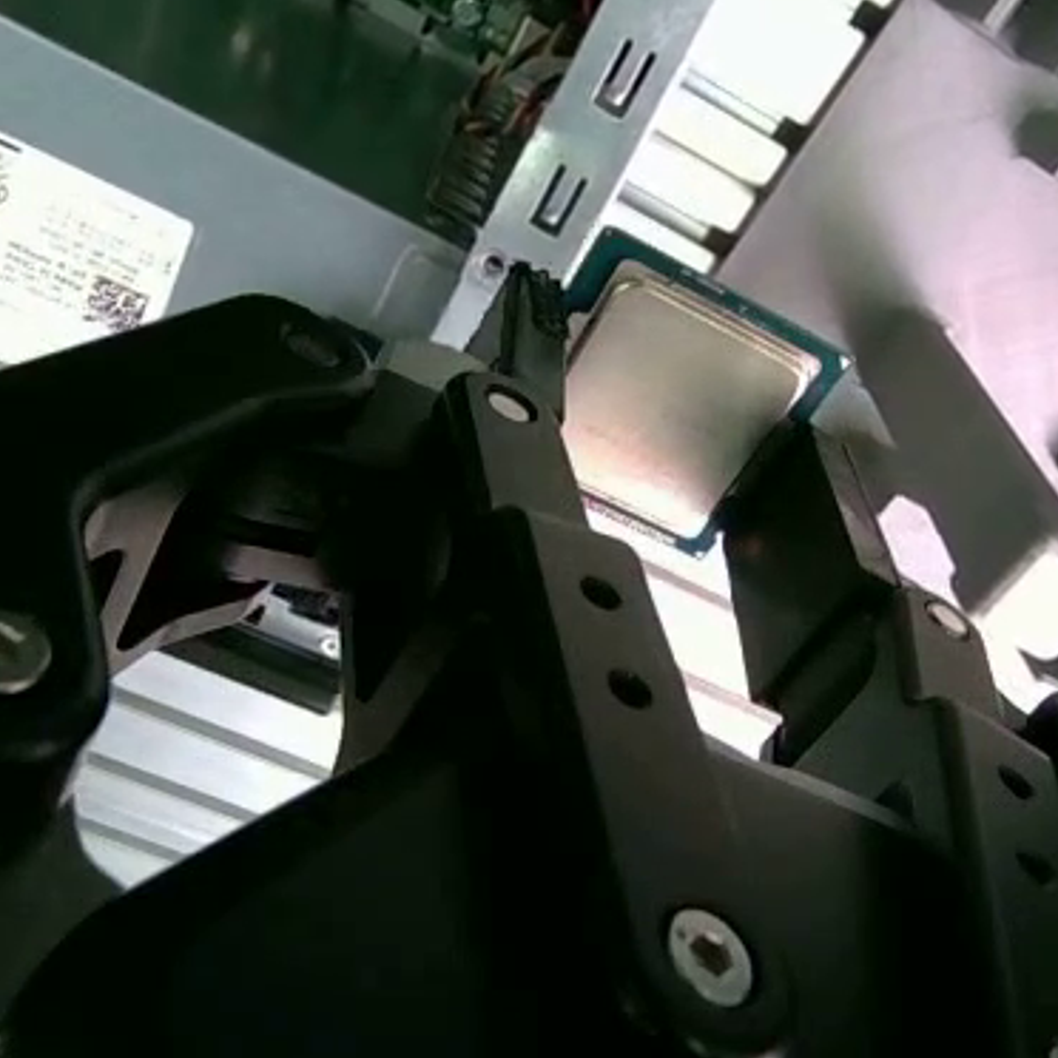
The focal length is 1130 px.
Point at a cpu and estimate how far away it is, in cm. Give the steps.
Pixel: (692, 373)
Endpoints: (614, 508), (728, 291)
Apparent span = √((728 - 614)² + (508 - 291)²) = 245 px
True span ≈ 3.4 cm
Depth = focal length · true span / apparent span = 1130 · 3.4 / 245 = 15.7 cm
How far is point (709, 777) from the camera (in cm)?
7.8
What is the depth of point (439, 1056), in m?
0.060
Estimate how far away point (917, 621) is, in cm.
12.1
